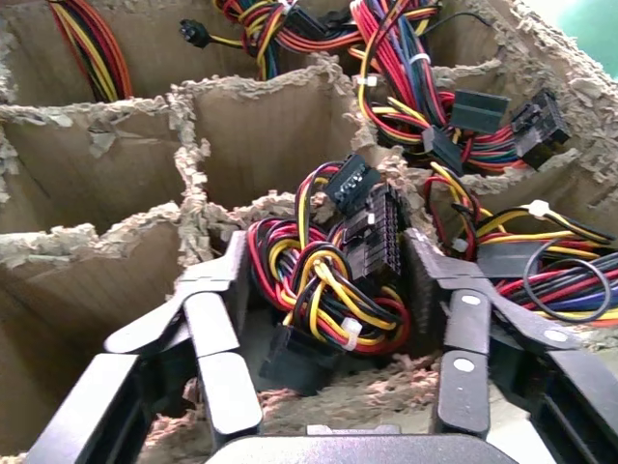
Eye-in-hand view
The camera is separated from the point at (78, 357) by 22 cm.
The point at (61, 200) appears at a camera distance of 24 cm.
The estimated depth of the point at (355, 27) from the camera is 25 cm.
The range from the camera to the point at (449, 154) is 19 cm.
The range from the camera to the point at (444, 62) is 28 cm.
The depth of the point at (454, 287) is 11 cm.
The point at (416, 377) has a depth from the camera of 12 cm.
